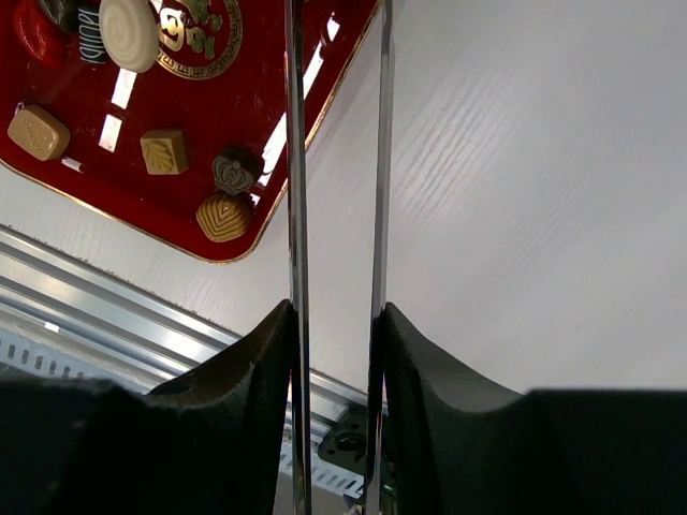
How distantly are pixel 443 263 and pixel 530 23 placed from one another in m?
0.143

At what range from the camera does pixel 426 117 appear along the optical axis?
23.3cm

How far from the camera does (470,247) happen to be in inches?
10.66

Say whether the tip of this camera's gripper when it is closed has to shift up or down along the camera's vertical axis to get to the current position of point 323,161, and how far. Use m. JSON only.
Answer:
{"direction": "up", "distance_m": 0.074}

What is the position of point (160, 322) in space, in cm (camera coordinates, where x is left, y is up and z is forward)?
(13.8, -4.9, 31.3)

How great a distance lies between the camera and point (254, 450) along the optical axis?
71 mm

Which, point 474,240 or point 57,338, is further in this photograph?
point 57,338

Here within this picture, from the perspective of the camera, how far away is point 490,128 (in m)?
0.234

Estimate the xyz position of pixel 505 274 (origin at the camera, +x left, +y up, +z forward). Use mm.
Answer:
(-106, -11, 279)

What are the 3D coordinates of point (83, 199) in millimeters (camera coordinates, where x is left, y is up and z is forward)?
(156, 35, 248)

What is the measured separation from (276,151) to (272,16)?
69 mm

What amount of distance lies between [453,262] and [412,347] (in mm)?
189

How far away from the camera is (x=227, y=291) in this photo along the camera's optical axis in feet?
0.973

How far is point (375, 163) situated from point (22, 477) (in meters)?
0.232

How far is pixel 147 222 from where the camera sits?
0.848ft

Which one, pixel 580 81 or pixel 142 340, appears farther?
pixel 142 340

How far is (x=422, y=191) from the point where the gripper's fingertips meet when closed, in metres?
0.129

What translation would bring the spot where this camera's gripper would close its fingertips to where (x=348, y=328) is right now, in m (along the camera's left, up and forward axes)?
(-0.005, -0.035, 0.158)

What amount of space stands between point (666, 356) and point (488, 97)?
0.241 m

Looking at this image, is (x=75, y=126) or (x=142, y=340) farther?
(x=142, y=340)

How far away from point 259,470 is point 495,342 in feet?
0.874

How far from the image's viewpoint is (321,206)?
0.262 metres

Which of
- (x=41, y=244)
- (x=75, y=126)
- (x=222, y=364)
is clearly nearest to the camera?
(x=222, y=364)

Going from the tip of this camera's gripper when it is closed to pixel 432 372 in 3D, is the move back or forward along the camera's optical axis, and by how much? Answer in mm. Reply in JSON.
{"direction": "back", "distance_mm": 68}

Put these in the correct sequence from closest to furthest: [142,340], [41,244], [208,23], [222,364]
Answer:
[222,364] < [208,23] < [41,244] < [142,340]

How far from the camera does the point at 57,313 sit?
0.313 m

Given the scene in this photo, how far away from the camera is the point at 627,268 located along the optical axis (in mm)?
273
